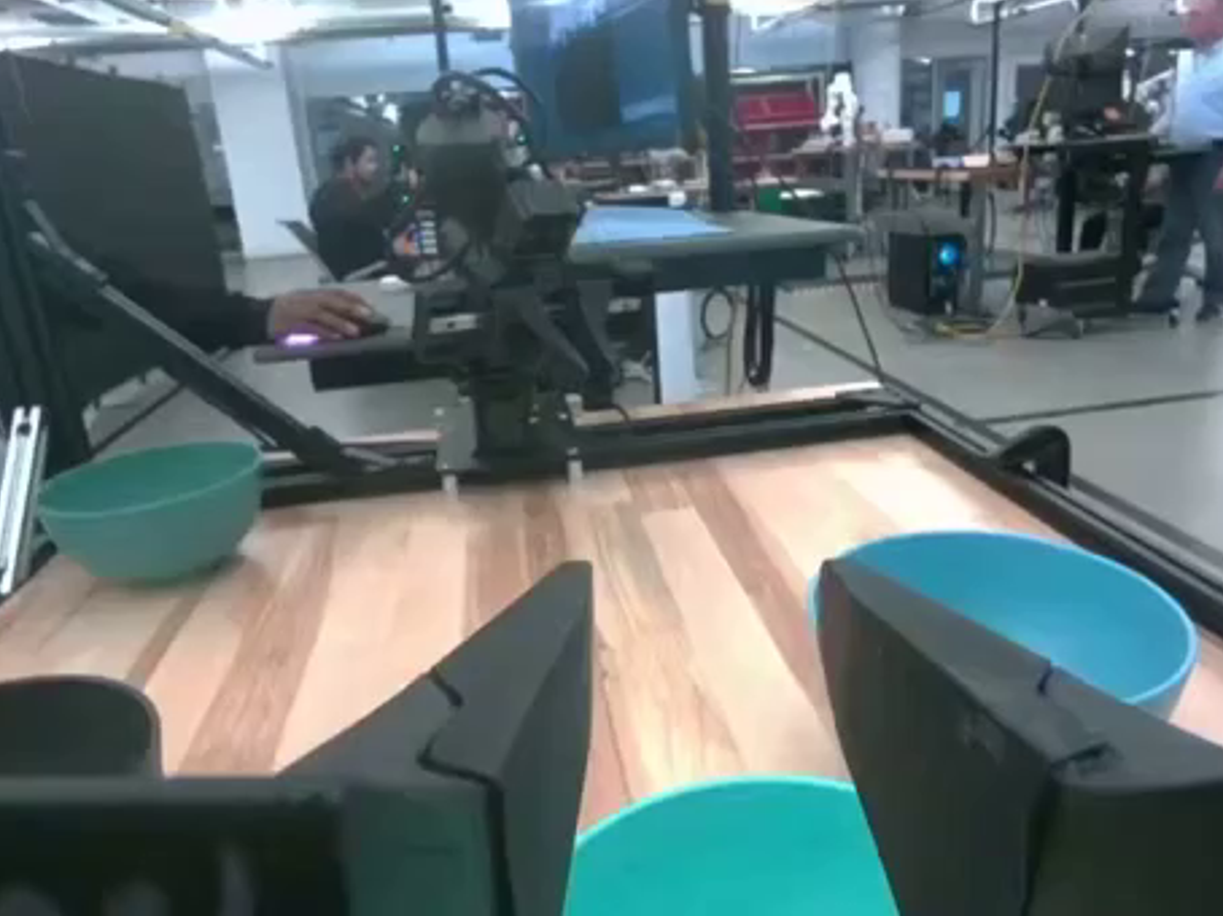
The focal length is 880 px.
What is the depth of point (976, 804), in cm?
7.0
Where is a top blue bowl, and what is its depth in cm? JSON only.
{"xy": [1054, 596], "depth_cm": 40.9}
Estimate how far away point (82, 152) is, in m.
3.620
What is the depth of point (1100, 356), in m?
4.059
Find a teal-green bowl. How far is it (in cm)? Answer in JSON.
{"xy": [149, 513], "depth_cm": 56.2}
